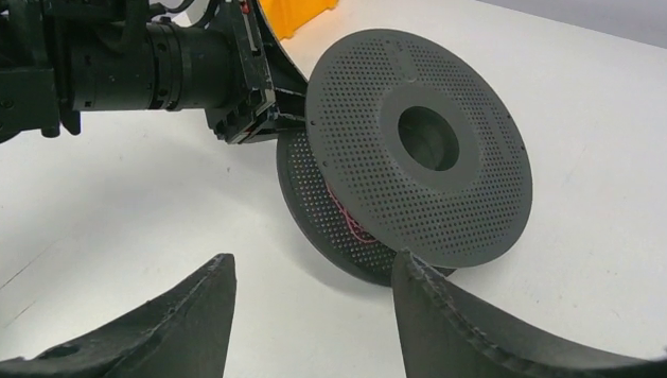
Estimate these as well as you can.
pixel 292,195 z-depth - 34 centimeters
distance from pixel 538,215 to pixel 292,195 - 23 centimeters
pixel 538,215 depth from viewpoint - 42 centimeters
